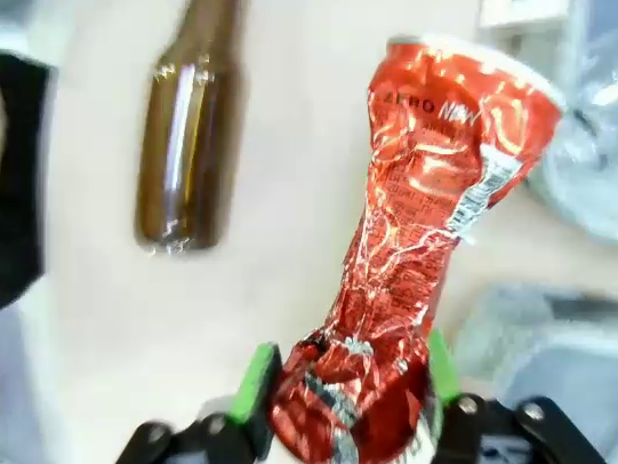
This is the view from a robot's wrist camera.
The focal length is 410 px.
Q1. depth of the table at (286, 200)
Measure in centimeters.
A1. I'd say 26.0 centimeters.

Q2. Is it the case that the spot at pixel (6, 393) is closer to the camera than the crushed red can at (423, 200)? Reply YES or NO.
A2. NO

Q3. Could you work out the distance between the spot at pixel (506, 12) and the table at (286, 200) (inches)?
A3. 6.8 inches

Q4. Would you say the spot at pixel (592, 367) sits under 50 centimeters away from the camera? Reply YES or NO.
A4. YES

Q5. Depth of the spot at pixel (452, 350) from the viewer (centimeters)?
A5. About 25.2 centimeters.

